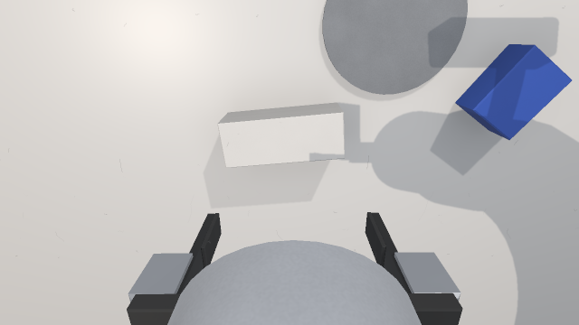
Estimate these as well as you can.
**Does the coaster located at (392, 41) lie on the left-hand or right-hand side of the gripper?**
right

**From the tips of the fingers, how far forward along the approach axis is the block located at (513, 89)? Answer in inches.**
about 3.9 in

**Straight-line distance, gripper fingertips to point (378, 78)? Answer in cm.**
about 14.7 cm

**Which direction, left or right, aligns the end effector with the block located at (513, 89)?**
right

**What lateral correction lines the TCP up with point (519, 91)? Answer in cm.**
right 15.4 cm

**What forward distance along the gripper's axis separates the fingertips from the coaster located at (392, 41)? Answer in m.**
about 0.124 m

